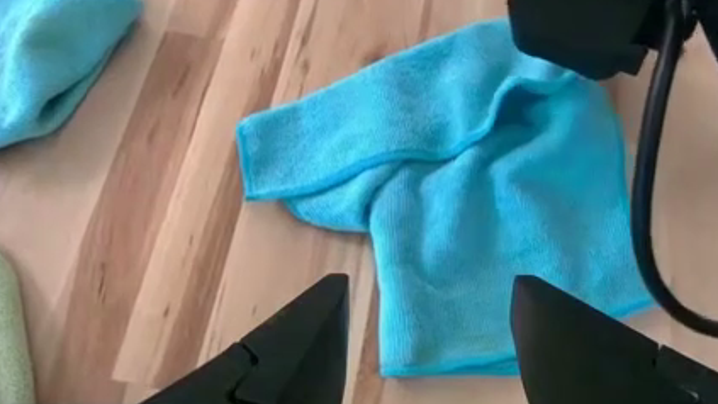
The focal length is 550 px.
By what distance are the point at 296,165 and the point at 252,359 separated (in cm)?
28.2

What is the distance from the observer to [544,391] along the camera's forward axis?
89 millimetres

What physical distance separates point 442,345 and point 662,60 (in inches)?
7.13

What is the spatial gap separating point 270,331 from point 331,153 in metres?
0.266

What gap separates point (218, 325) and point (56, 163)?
0.151 m

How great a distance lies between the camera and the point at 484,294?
31.2cm

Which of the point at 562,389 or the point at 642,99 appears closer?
the point at 562,389

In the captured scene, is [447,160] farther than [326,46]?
No

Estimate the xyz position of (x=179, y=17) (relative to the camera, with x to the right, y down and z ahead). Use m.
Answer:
(-0.128, -0.132, 0.401)

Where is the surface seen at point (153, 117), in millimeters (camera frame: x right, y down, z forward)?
(-135, -55, 371)

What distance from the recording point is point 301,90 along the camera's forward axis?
0.377 m

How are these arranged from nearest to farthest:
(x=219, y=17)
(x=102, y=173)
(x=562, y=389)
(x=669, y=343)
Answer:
(x=562, y=389) → (x=669, y=343) → (x=102, y=173) → (x=219, y=17)

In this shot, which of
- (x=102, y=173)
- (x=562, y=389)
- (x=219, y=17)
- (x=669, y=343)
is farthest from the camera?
(x=219, y=17)

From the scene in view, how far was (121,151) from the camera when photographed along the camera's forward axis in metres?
0.362

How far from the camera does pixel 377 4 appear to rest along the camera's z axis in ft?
1.328

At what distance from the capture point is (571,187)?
0.338 metres

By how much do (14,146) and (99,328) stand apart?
0.448 ft

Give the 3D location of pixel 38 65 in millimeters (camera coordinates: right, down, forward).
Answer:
(-197, -84, 348)

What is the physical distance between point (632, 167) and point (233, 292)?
0.875ft

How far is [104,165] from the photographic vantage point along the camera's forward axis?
35.9cm

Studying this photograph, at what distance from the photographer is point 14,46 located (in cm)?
34.9

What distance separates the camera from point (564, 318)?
3.28 inches

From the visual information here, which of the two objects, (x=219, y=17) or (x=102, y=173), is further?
(x=219, y=17)
